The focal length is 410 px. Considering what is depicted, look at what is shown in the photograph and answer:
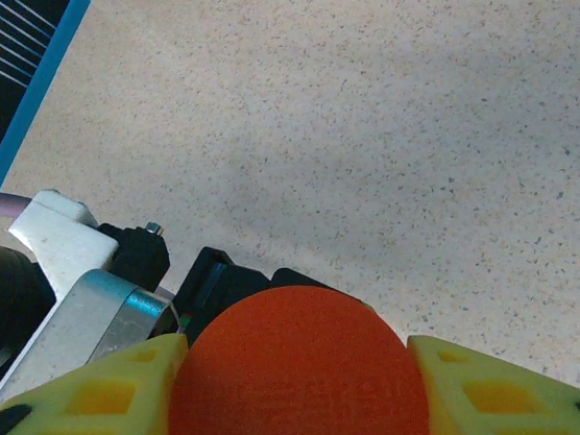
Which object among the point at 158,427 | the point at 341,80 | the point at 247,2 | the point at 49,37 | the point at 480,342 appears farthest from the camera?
the point at 49,37

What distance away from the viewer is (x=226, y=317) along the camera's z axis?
0.08 m

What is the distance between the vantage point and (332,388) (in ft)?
0.24

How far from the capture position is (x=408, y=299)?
0.30 metres

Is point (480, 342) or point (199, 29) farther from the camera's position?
point (199, 29)

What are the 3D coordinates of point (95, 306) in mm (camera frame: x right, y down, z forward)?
(-47, 21, 98)

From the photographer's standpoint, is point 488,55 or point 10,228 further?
point 488,55

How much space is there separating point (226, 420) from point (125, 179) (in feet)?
1.48

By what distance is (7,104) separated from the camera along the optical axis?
2.135 ft

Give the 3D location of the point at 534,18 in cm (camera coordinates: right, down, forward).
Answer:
(19.5, -15.9, 31.6)

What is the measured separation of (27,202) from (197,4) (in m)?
0.47

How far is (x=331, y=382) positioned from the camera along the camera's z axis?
74 millimetres

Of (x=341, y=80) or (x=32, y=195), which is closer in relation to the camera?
(x=341, y=80)

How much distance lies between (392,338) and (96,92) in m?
0.59

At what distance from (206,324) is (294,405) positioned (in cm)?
9.4

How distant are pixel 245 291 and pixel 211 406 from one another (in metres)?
0.09

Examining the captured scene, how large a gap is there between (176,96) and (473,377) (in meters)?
0.47

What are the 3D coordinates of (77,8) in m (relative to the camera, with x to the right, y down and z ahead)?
(-0.360, -0.354, 0.682)

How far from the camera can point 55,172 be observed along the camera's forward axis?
546 mm

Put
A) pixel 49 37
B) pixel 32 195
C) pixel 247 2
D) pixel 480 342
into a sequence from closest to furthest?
pixel 480 342
pixel 247 2
pixel 32 195
pixel 49 37

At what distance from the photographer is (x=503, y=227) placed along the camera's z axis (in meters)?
0.28

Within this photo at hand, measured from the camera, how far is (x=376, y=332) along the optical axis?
79mm

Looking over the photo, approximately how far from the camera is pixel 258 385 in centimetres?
7.5
